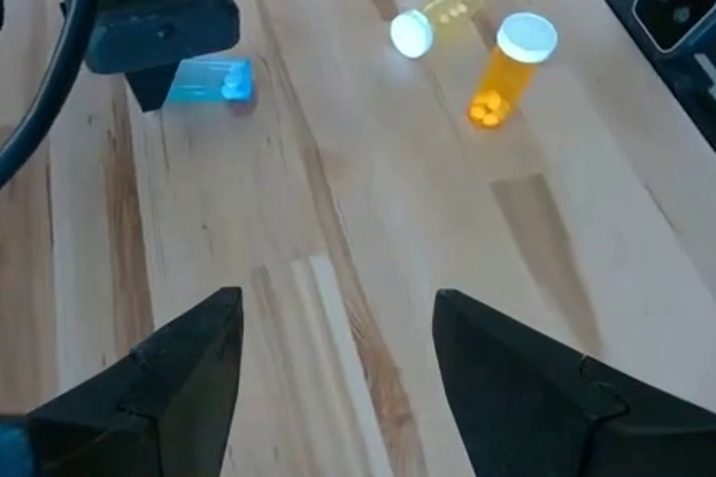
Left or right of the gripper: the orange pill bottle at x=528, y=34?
Right.
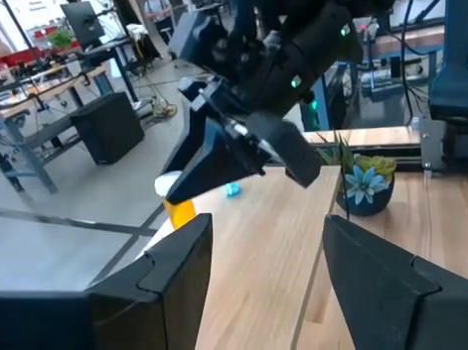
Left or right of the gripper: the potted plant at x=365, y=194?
Right.
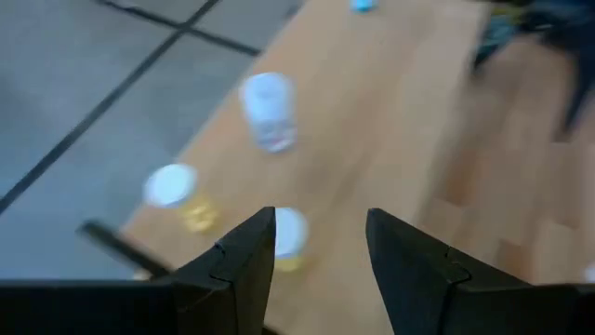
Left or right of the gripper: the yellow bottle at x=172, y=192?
Left.
